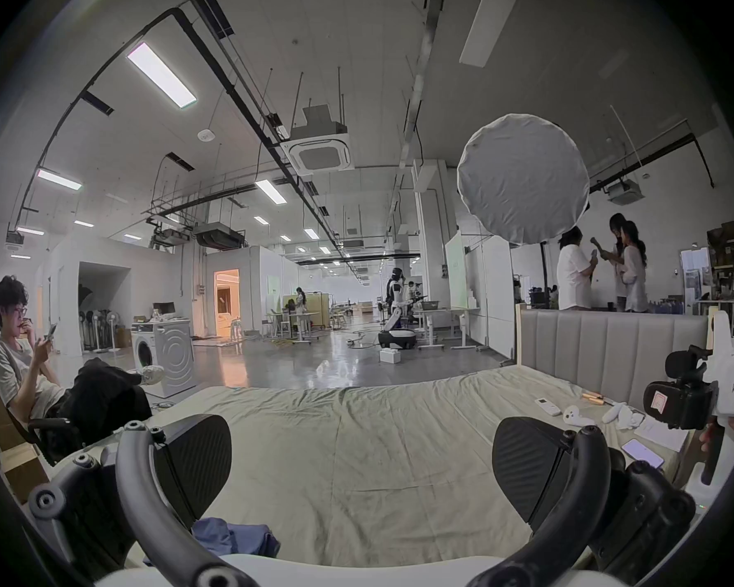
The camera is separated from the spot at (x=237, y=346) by 213.7 inches.
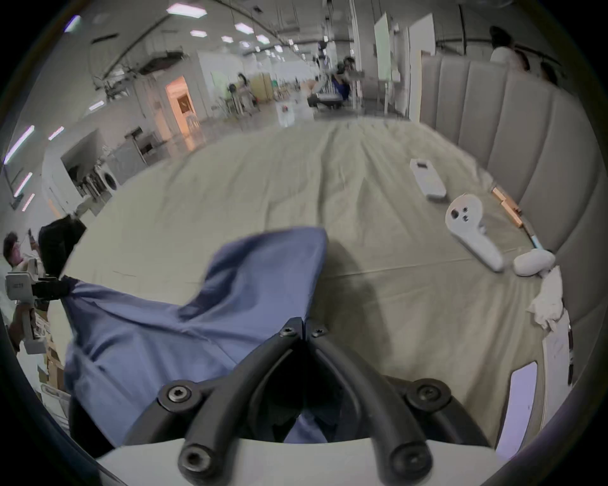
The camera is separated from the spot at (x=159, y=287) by 8.7 inches.
